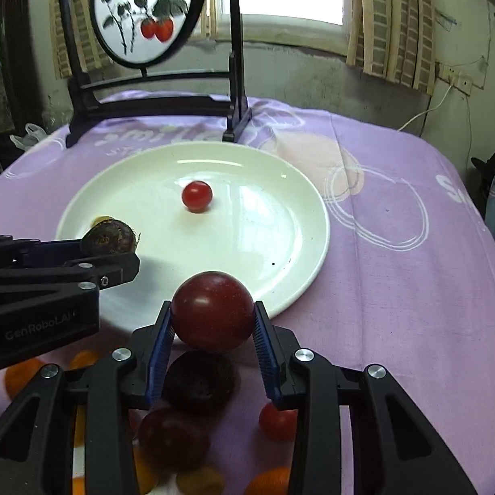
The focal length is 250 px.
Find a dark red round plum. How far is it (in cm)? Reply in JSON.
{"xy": [213, 311], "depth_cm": 9.7}
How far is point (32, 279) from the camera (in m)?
0.079
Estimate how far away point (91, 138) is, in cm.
43.0
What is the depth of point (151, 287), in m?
0.197
